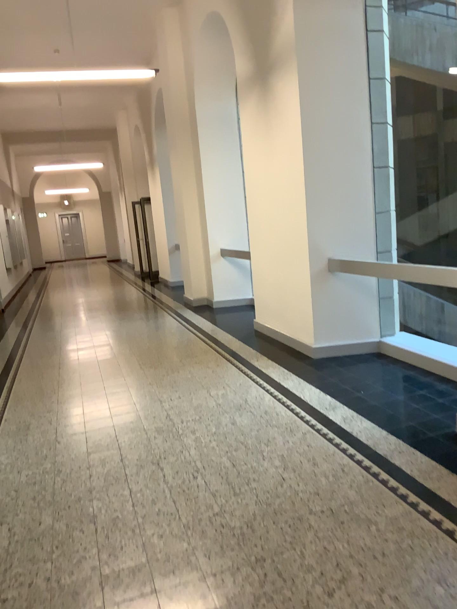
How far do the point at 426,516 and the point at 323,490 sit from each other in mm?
503

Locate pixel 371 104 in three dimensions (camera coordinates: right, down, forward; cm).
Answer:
(126, -177, 452)

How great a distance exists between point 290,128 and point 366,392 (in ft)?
8.39

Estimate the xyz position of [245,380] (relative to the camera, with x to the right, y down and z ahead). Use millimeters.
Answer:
(138, 686, 4465)

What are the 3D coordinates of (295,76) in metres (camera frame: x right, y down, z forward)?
(0.59, -2.03, 4.54)

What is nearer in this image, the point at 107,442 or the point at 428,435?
the point at 428,435

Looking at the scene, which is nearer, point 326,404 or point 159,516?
point 159,516

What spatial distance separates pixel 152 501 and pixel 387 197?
3.47m

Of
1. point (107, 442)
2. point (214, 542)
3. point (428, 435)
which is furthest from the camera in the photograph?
point (107, 442)

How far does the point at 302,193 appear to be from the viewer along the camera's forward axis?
467 cm

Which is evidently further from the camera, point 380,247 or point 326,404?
point 380,247

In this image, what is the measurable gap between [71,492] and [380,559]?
5.53ft

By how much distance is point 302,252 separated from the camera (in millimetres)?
4777

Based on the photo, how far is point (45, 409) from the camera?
13.9ft

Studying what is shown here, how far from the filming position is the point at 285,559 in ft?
6.95

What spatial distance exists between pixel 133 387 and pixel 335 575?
285cm

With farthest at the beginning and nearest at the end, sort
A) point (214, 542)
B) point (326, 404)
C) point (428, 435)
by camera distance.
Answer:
point (326, 404) > point (428, 435) > point (214, 542)

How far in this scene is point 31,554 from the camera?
231 cm

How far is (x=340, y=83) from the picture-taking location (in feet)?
14.8

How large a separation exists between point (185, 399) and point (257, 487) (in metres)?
1.52

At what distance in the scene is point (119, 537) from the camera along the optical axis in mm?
2375

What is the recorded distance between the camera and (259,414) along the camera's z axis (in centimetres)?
369

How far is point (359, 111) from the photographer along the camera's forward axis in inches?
179
